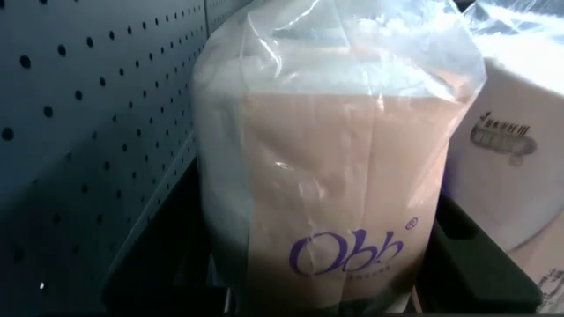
is the spot at (542,98) further away than 170 mm from cam
[A] Yes [B] No
Answer: B
How much farther away does the spot at (498,117) sit than the spot at (508,286)?
[A] 98 mm [B] 64 mm
Answer: B
distance from camera to the spot at (499,283)?
[A] 253 mm [B] 72 mm [C] 135 mm
Answer: B
Which is the more faraway one, the spot at (549,189) or the spot at (503,50)?
[A] the spot at (549,189) [B] the spot at (503,50)
Answer: B
Distance of the spot at (523,72) from the lens?
[A] 222 mm [B] 127 mm
Answer: B
how far the spot at (498,117) from the spot at (523,72)
Give it in mm. Roughly is fine.
Answer: 21 mm
